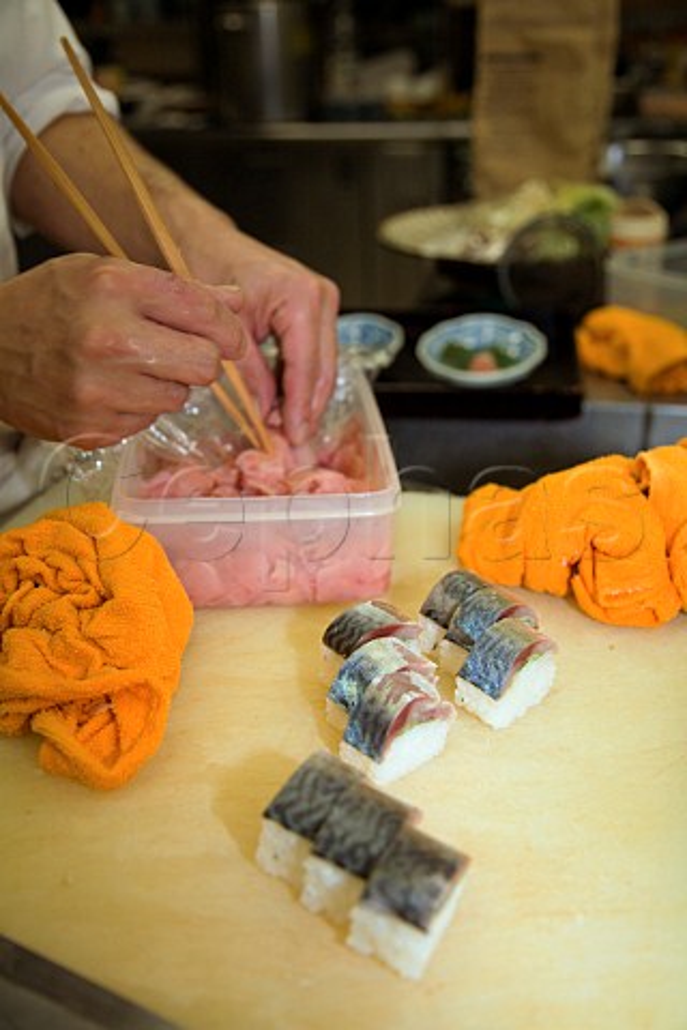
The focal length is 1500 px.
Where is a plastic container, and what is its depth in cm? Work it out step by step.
Pixel: (280, 526)
Endpoints: (166, 548), (398, 498)
Span in the image = √((398 - 166)² + (548 - 498)²) = 237 px
Actual span ≈ 12.7 cm
Depth = focal length · actual span / span in the image = 1500 · 12.7 / 237 = 80.4 cm
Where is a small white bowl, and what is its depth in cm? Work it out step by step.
Pixel: (481, 350)
Endpoints: (417, 350), (546, 348)
Span in the image = √((546 - 417)² + (350 - 348)²) = 129 px
Actual span ≈ 9.7 cm
Depth = focal length · actual span / span in the image = 1500 · 9.7 / 129 = 112.8 cm
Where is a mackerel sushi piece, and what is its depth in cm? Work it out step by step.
Pixel: (408, 902)
Endpoints: (383, 960), (434, 840)
Span in the image = √((434 - 383)² + (960 - 840)²) = 130 px
Actual span ≈ 5.4 cm
Depth = focal length · actual span / span in the image = 1500 · 5.4 / 130 = 62.3 cm
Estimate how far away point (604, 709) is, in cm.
74.4
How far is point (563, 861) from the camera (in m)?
0.669
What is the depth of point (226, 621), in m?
0.811
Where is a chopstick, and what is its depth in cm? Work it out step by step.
Pixel: (159, 226)
Endpoints: (65, 37), (267, 449)
Span in the image = √((267 - 65)² + (449 - 37)²) = 459 px
Actual span ≈ 24.4 cm
Depth = focal length · actual span / span in the image = 1500 · 24.4 / 459 = 79.7 cm
